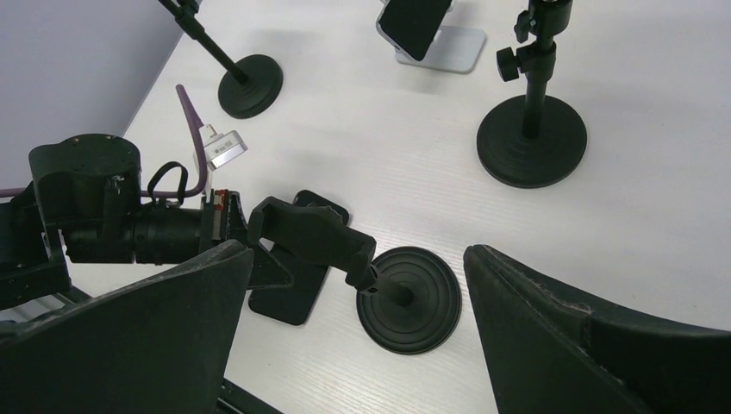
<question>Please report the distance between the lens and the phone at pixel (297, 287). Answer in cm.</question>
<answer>44.2 cm</answer>
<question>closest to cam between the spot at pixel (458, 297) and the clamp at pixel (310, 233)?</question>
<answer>the clamp at pixel (310, 233)</answer>
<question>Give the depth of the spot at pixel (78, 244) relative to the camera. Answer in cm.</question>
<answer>30.2 cm</answer>
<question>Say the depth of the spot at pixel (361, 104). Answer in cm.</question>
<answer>50.9 cm</answer>
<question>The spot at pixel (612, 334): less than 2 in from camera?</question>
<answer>no</answer>
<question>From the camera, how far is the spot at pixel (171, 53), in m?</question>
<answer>0.699 m</answer>
